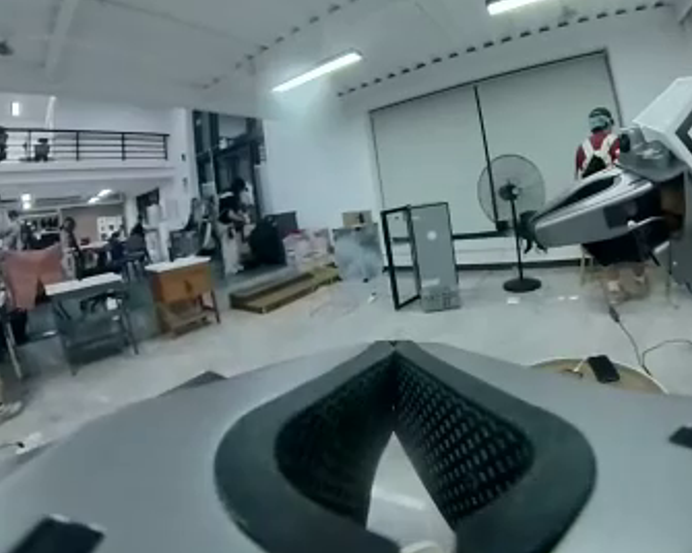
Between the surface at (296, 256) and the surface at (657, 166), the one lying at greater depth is the surface at (296, 256).
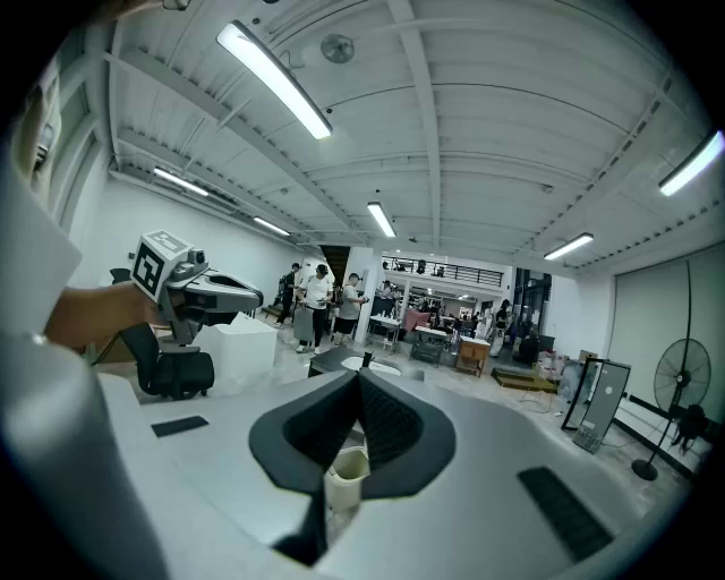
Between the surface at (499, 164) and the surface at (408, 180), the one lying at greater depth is the surface at (408, 180).
